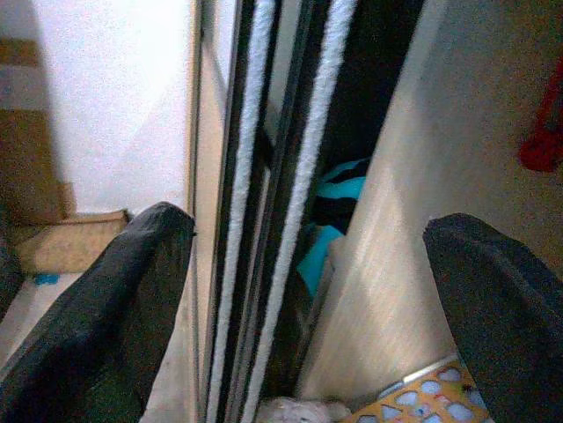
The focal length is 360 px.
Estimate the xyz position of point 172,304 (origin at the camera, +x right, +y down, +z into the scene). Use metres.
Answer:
(-0.025, 0.022, 0.085)

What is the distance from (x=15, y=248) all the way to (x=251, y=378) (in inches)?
39.28

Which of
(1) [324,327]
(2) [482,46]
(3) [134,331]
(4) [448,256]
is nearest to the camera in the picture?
(3) [134,331]

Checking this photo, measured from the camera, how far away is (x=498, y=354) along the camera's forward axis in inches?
2.80

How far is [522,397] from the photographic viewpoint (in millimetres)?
65

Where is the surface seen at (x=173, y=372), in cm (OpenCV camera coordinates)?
(-25.6, 39.1, 86.8)

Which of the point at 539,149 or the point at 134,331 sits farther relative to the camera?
the point at 539,149

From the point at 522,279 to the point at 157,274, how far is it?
0.070 meters

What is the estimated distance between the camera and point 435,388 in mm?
517

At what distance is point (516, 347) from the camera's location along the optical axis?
65 mm

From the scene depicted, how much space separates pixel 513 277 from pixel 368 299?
15.97 inches

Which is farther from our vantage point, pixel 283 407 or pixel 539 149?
pixel 283 407

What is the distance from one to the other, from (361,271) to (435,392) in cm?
24.4

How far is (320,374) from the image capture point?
53.4cm

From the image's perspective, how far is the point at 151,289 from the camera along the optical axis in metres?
0.070

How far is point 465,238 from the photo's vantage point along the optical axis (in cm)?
8.2

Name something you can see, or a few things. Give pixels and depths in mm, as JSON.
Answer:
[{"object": "colourful patterned sheet", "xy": [422, 396], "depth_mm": 515}]

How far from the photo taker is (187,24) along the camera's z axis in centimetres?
100.9
